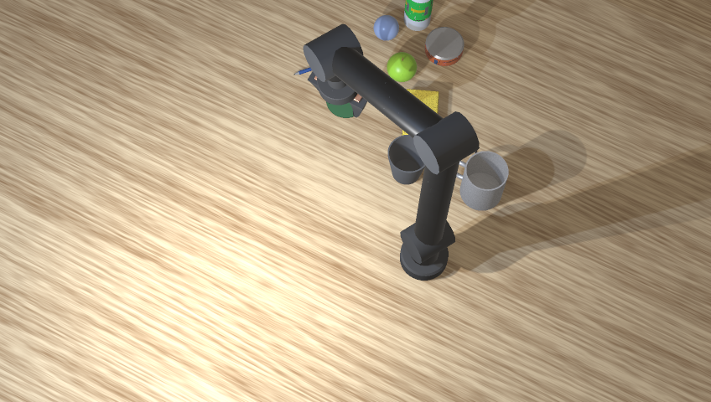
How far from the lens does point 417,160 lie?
103.62 inches

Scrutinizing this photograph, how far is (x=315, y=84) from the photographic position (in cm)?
239.3

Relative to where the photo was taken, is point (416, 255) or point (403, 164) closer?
point (416, 255)

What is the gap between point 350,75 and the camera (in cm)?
216.3

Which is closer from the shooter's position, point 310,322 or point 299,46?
point 310,322

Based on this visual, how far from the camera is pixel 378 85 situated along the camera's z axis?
212.4 centimetres

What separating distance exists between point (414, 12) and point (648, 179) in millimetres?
620

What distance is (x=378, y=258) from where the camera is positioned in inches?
100.92

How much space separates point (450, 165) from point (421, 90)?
26.08 inches

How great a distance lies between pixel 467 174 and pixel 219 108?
1.827 feet

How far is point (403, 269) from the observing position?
2546 millimetres

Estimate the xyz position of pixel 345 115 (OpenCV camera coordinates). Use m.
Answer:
(-0.021, -0.184, 2.688)

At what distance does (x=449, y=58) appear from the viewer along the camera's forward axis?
2.72 metres

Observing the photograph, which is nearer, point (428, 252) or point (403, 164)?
point (428, 252)

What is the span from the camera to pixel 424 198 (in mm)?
2234

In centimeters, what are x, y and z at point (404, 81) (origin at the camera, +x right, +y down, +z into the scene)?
(10.7, -26.0, 270.4)

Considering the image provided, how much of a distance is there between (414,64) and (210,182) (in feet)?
1.67
